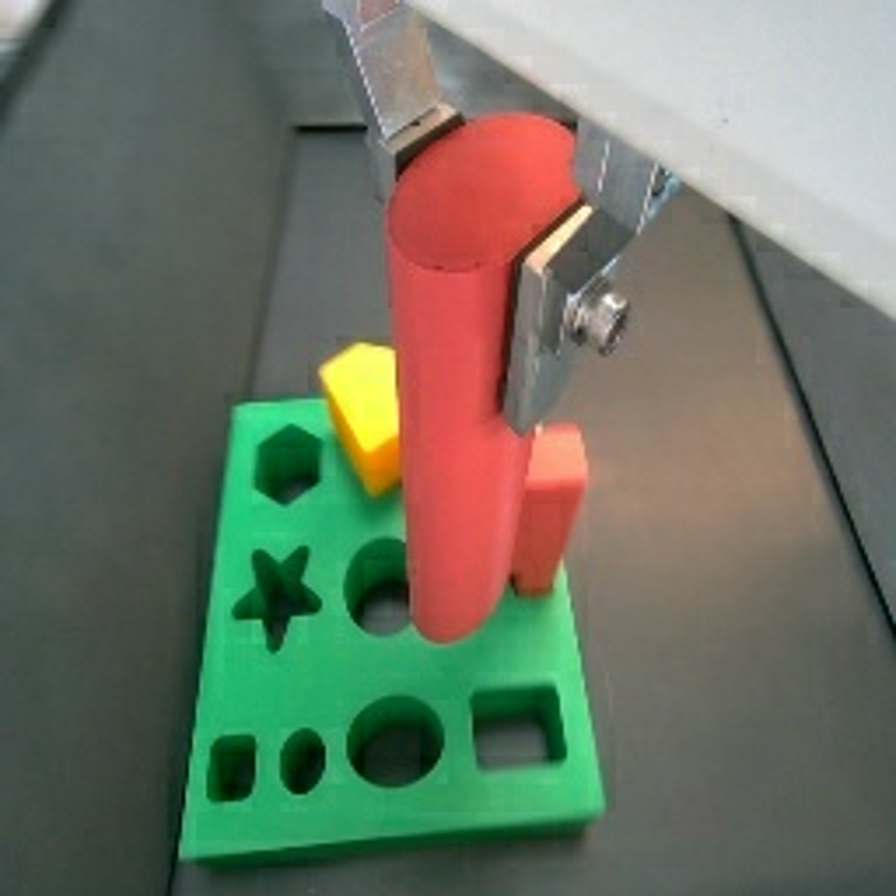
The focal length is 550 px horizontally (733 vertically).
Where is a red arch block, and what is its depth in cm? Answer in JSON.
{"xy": [551, 509], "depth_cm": 28.5}
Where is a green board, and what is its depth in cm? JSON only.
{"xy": [334, 827], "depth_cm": 29.4}
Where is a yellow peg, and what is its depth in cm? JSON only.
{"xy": [365, 414], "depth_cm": 35.2}
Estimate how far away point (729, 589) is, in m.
0.41
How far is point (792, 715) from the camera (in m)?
0.37
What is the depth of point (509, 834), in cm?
32.4
